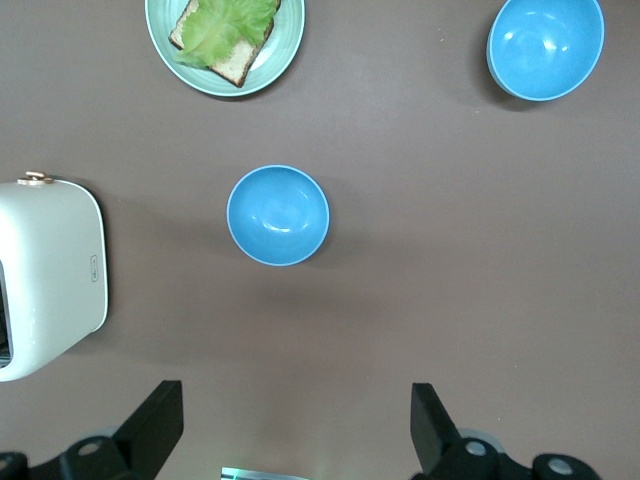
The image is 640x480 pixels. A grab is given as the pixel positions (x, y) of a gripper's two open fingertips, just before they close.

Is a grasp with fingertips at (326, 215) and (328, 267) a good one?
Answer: No

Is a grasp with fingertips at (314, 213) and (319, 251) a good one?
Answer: No

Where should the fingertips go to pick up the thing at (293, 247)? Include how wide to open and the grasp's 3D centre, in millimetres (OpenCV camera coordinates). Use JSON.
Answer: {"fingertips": [[285, 217], [288, 268]], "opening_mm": 74, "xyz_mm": [-51, -2, 550]}

